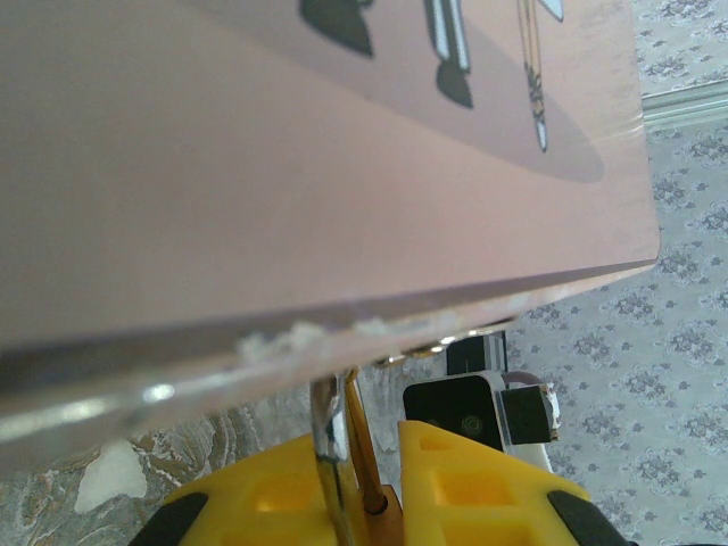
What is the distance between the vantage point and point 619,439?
0.632 metres

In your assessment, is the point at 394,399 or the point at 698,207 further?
the point at 698,207

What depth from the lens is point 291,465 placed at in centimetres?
6.9

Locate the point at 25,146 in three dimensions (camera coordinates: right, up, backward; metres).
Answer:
(-0.023, 0.009, -0.030)

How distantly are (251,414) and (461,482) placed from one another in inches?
5.11

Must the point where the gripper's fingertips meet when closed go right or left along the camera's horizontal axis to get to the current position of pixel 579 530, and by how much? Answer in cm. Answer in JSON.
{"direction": "right", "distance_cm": 2.4}

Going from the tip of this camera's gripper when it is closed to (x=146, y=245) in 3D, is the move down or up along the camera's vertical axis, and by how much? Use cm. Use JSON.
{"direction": "up", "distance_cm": 3.7}

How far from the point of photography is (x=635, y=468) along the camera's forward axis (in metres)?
0.616

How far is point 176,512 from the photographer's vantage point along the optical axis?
5.7cm

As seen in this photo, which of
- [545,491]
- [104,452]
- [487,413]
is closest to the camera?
[545,491]

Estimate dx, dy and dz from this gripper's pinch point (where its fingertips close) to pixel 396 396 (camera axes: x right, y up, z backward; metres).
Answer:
(0.019, -0.056, -0.239)

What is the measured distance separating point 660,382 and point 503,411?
0.576 m

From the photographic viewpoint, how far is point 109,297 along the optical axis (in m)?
0.033

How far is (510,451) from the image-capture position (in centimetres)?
18.2

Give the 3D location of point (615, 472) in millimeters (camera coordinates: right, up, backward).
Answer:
(349, -281, -624)

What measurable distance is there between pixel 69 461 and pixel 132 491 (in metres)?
0.023

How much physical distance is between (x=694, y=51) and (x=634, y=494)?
0.606 m

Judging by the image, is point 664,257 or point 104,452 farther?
point 664,257

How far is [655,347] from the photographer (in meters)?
0.641

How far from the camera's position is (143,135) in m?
0.036

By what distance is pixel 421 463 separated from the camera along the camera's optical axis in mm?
69

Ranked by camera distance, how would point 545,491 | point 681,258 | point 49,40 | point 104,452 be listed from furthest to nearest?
1. point 681,258
2. point 104,452
3. point 545,491
4. point 49,40

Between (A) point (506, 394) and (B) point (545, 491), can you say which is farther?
(A) point (506, 394)

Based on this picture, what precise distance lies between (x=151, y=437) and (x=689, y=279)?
28.98 inches

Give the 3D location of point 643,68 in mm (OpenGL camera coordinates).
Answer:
(386, 290, -623)

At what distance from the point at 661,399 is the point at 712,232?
25.4cm

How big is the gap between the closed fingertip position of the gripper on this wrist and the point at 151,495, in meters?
0.084
